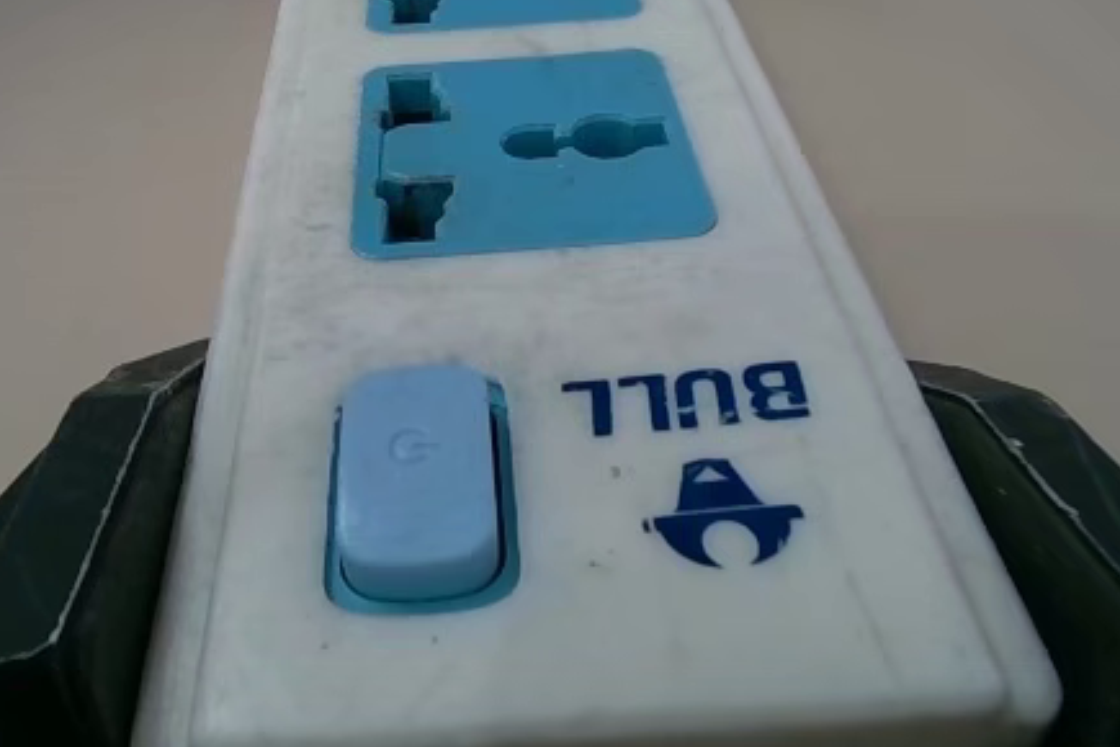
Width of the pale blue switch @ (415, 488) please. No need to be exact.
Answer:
1 centimetre
